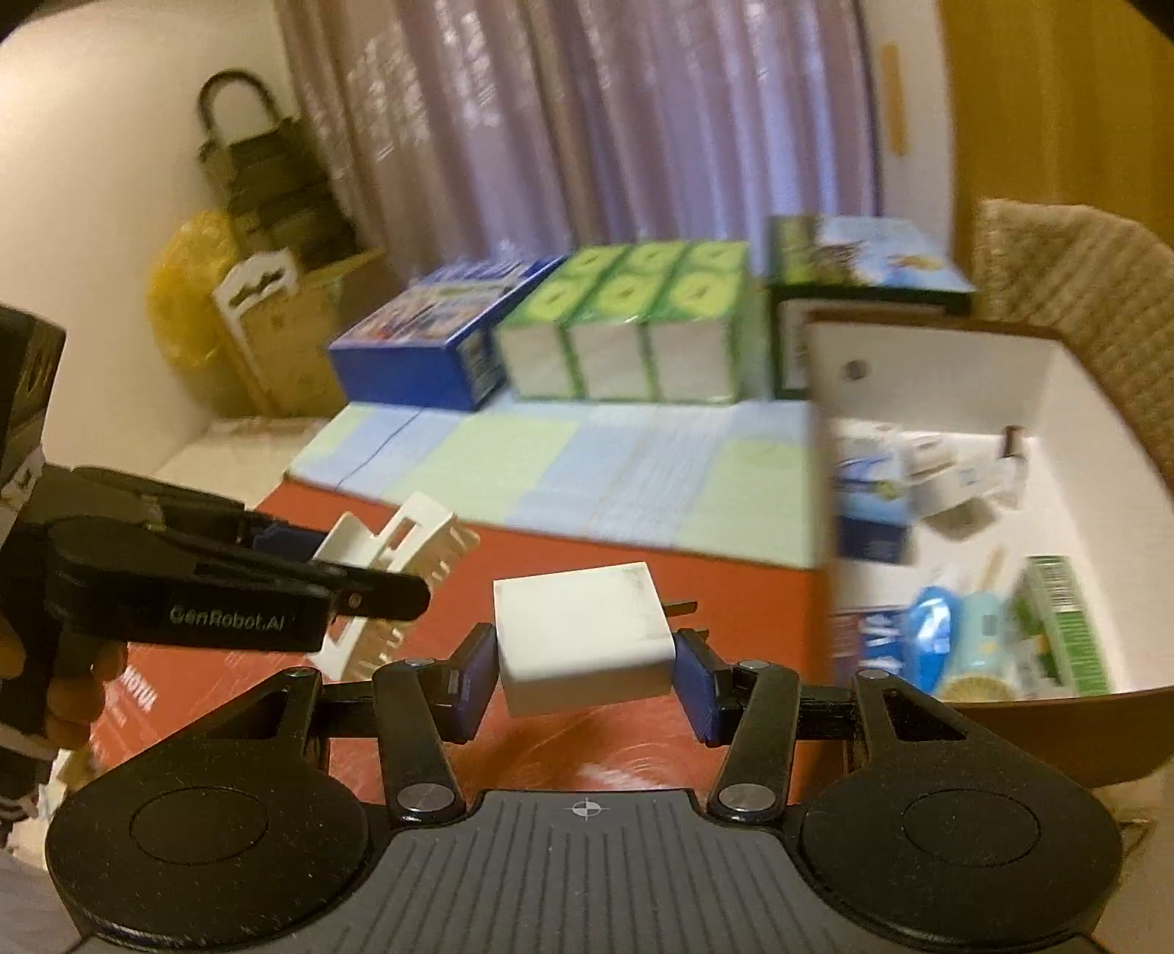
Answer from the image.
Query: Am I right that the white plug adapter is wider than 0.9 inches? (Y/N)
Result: Y
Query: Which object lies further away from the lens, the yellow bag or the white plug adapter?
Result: yellow bag
